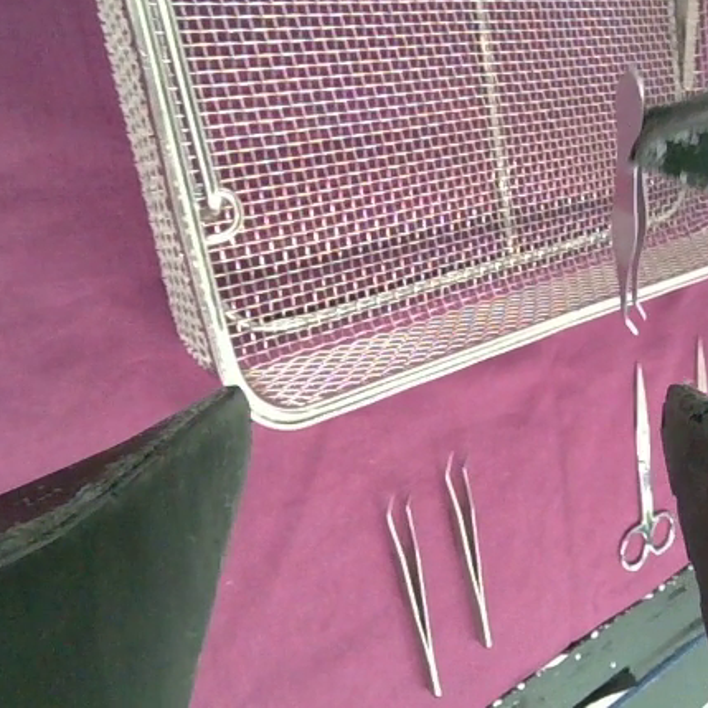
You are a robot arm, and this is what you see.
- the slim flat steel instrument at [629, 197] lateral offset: right 48 mm
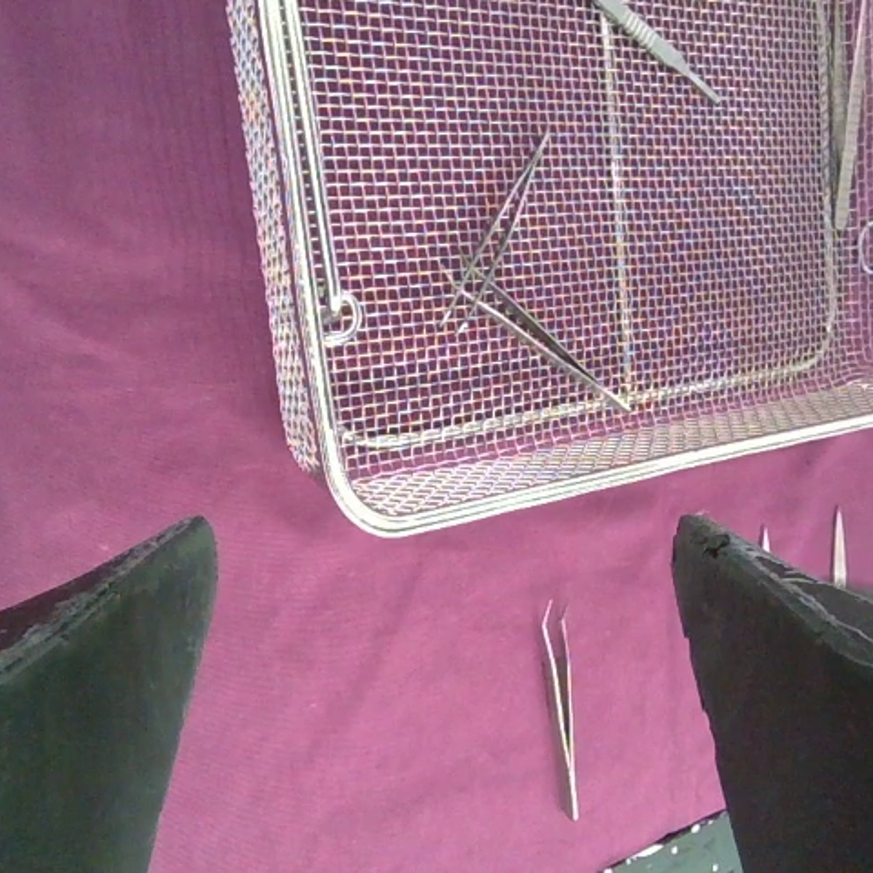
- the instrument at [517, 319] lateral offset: right 31 mm
